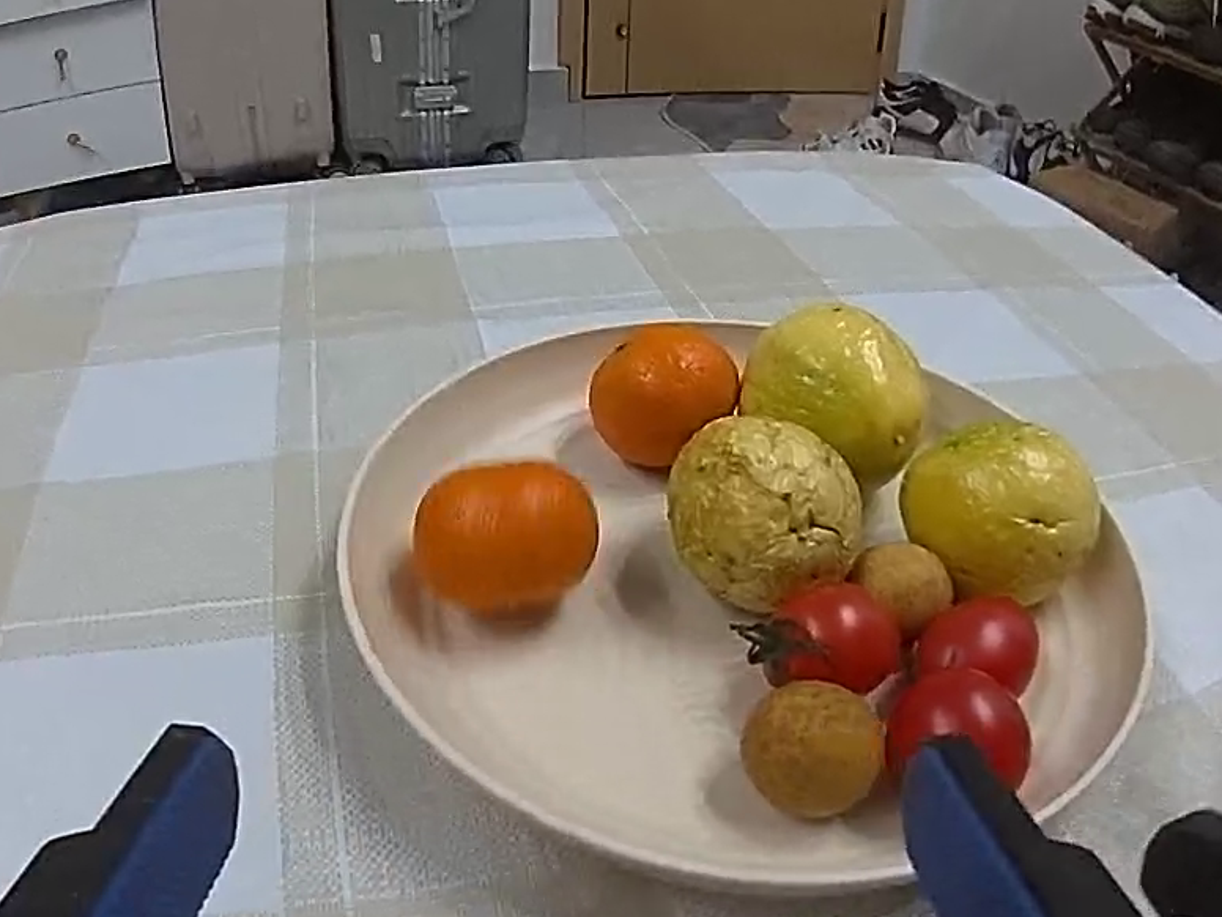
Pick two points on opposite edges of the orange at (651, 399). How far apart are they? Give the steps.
True size ≈ 4.1 cm
Endpoints: (605, 440), (717, 342)
Size in the image = sqrt((717 - 605)^2 + (440 - 342)^2) = 149 px
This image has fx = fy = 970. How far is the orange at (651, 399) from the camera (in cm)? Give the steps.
Depth = focal length * true size / size in the image = 970 * 4.1 / 149 = 26.7 cm
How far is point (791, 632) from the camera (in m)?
0.194
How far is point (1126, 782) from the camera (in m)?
0.191
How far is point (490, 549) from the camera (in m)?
0.209
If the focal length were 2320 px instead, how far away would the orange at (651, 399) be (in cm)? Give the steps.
Depth = focal length * true size / size in the image = 2320 * 4.1 / 149 = 63.8 cm
